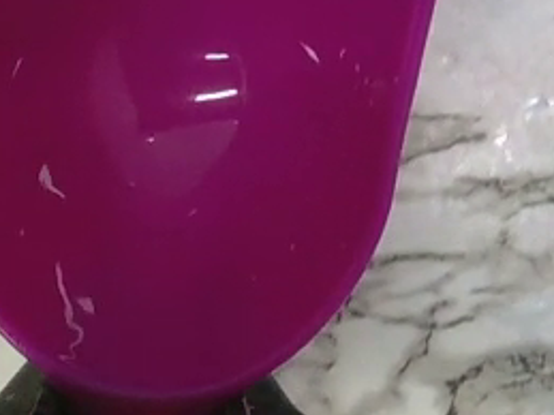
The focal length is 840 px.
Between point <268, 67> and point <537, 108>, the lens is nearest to point <268, 67>.
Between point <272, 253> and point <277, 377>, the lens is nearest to point <272, 253>.
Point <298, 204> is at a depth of four inches.
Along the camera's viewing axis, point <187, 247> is four inches out.
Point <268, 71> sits four inches from the camera.
